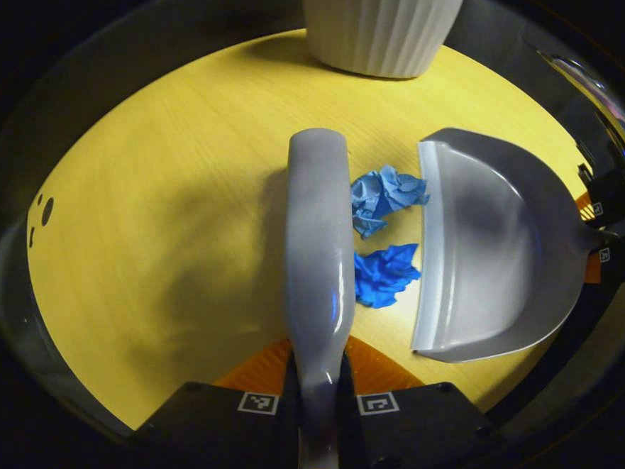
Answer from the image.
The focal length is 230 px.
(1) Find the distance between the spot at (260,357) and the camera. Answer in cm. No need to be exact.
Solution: about 9 centimeters
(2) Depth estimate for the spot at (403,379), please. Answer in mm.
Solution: about 71 millimeters
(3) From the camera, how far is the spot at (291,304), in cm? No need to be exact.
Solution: about 9 centimeters
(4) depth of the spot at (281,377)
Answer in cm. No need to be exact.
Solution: about 8 centimeters
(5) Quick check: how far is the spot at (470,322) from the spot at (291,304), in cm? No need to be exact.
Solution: about 15 centimeters
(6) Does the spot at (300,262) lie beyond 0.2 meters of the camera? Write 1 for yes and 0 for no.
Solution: 0
